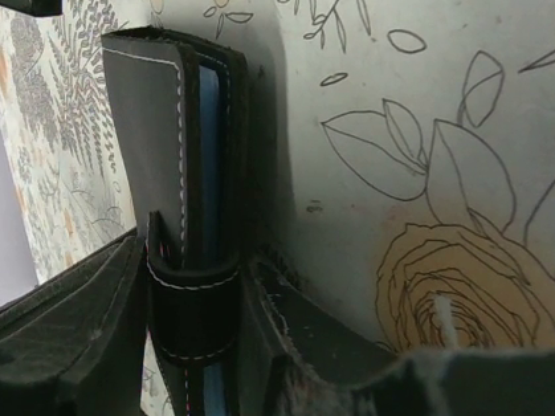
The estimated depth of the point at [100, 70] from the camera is nine inches.
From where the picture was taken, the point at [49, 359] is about three inches away.
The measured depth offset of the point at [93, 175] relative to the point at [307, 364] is eight inches.
